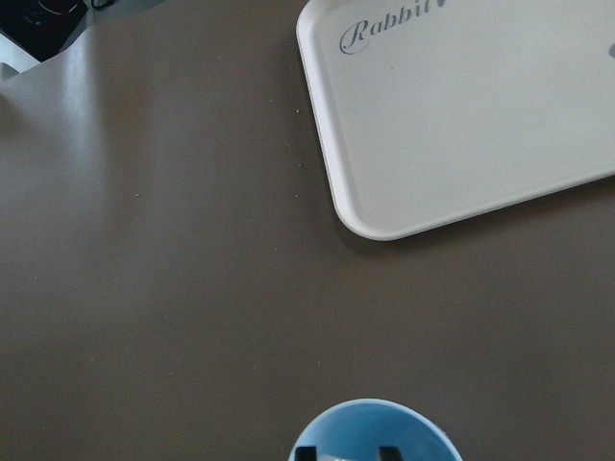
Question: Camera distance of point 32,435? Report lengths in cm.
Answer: 34.3

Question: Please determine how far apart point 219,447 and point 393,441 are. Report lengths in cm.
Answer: 12.5

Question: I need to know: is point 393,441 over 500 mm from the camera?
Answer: no

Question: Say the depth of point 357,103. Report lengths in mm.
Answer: 330

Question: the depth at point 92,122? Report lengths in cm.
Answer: 43.0

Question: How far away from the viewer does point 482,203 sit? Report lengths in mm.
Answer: 273

